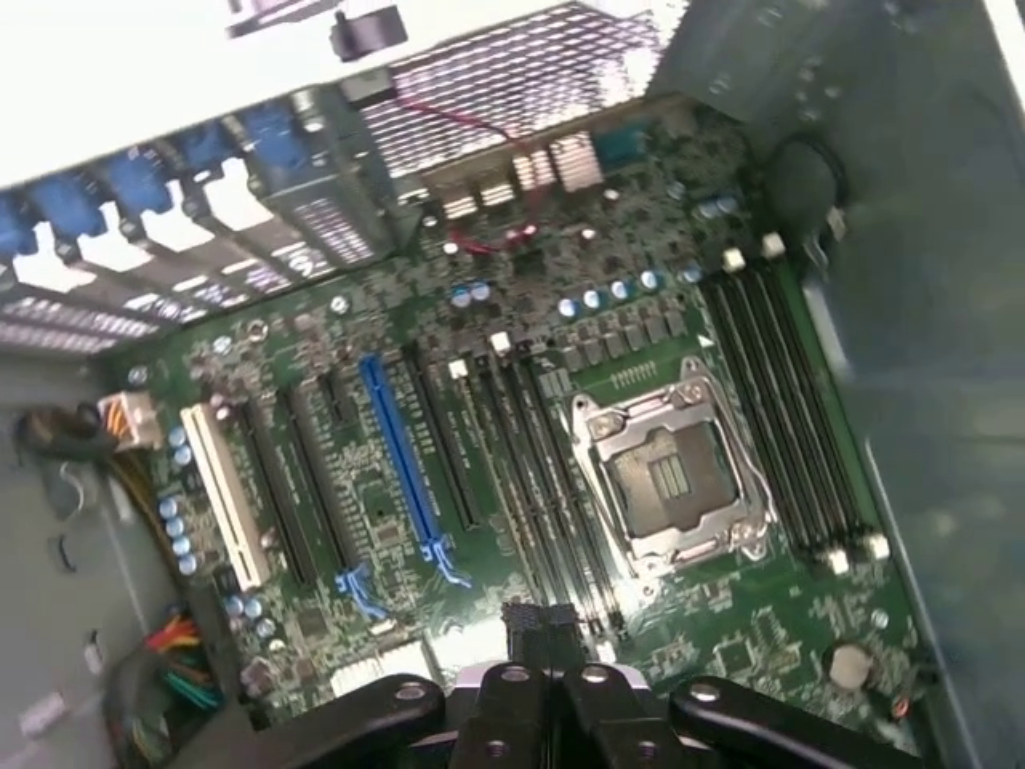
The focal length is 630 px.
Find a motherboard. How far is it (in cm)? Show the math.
Position in the image: (567, 401)
Edges: (232, 628), (839, 405)
Apparent span = sqrt((839 - 232)^2 + (628 - 405)^2) = 647 px
Real span ≈ 30.5 cm
Distance = focal length * real span / apparent span = 630 * 30.5 / 647 = 29.7 cm
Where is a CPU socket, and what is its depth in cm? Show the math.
Position in the image: (663, 457)
Edges: (602, 504), (742, 444)
Apparent span = sqrt((742 - 602)^2 + (504 - 444)^2) = 152 px
Real span ≈ 7.3 cm
Distance = focal length * real span / apparent span = 630 * 7.3 / 152 = 30.3 cm
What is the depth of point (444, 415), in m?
0.298
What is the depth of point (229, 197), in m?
0.193
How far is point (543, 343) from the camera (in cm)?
30.2
